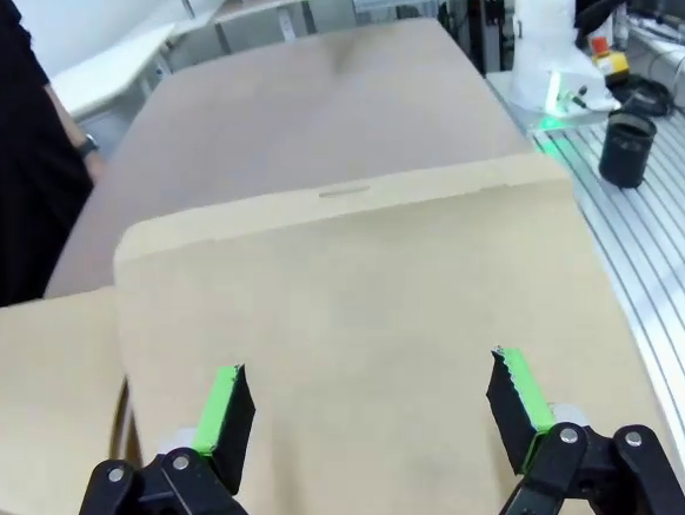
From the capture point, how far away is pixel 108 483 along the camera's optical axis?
3.11 inches

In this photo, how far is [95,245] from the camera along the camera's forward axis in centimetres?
46.8

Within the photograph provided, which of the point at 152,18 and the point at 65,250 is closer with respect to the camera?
the point at 65,250

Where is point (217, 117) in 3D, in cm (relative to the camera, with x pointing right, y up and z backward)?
(-19.3, 21.5, -61.4)

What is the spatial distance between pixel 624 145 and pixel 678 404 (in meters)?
0.377

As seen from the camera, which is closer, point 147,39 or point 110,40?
point 147,39

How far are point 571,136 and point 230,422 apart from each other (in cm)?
73.7

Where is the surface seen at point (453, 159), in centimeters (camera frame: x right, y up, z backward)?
(12.2, 10.7, -44.8)

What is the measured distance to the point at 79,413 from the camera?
21.4 cm

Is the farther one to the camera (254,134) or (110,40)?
(110,40)

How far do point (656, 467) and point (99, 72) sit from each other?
1.385 m

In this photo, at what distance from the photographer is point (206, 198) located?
48.1 centimetres

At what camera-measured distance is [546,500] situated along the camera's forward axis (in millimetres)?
69

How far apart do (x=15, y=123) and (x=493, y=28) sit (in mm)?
1787

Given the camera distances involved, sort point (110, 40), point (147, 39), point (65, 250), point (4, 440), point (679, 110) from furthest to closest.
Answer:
point (110, 40), point (147, 39), point (679, 110), point (65, 250), point (4, 440)

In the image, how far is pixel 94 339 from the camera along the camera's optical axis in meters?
0.253

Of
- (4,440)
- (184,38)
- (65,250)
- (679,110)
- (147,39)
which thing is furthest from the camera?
(184,38)

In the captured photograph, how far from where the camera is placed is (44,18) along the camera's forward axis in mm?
1519

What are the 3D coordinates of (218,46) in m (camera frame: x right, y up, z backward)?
(-0.596, 1.007, -1.813)

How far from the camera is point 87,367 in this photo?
0.237m

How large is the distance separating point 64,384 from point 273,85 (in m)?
0.562

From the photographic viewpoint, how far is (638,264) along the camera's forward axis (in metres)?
0.464

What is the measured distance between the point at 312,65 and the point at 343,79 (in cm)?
9.7
